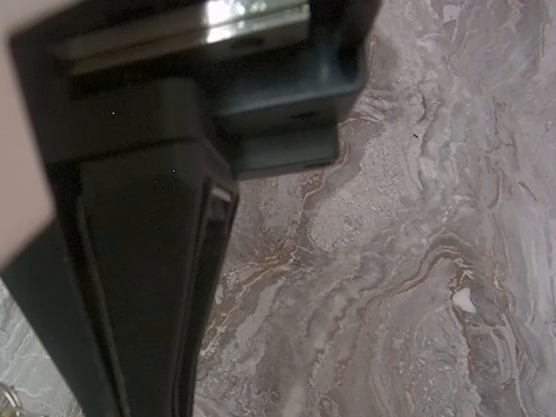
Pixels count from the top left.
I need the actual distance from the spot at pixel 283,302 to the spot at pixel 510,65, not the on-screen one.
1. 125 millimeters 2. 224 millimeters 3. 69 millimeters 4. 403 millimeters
4
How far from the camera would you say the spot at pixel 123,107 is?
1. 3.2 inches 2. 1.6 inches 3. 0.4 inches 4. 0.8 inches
1
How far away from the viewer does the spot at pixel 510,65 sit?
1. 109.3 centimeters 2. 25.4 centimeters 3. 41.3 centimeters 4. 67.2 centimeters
4
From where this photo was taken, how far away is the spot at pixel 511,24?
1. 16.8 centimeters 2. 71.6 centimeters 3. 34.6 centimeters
2
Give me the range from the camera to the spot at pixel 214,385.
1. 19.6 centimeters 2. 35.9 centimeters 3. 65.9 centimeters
2
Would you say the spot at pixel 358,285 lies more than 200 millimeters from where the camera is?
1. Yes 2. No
1
